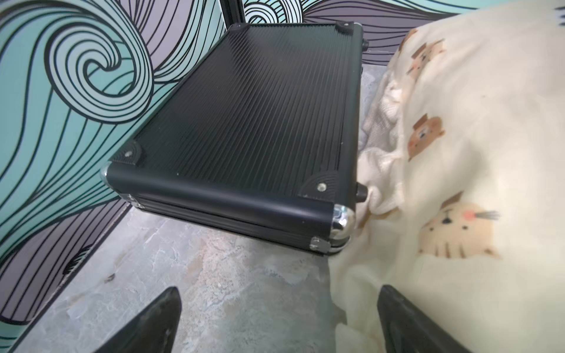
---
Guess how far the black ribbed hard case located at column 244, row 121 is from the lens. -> 18.0 centimetres
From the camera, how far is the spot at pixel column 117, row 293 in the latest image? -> 16.6 centimetres
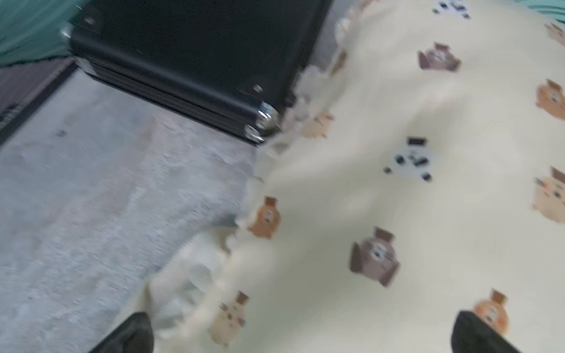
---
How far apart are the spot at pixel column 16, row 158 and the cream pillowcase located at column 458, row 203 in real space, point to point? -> 36.7 centimetres
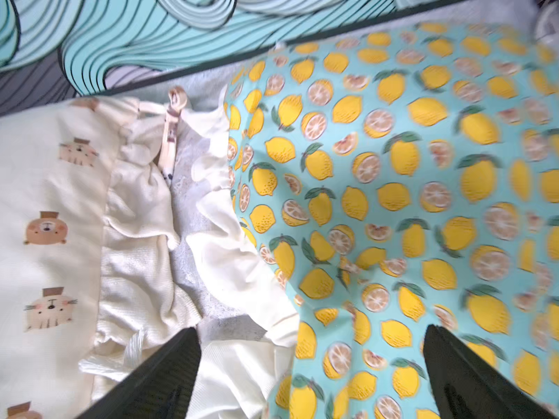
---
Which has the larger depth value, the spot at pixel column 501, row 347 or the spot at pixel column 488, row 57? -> the spot at pixel column 488, row 57
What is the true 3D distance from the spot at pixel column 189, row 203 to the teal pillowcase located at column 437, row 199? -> 26.9 centimetres
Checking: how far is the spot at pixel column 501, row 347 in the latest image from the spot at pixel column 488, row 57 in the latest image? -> 19.5 centimetres
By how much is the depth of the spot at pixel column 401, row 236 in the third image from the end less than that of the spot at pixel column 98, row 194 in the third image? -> 15.8 centimetres
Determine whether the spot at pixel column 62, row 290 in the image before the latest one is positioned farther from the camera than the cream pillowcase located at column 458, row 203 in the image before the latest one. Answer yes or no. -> yes
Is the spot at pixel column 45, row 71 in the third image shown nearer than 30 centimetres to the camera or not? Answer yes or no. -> no
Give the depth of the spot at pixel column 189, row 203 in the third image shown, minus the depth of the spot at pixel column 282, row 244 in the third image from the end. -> 14.4 centimetres
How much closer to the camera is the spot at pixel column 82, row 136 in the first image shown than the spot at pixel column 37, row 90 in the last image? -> 24.4 centimetres
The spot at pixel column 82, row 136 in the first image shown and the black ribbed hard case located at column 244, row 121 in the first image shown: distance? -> 18.6 centimetres
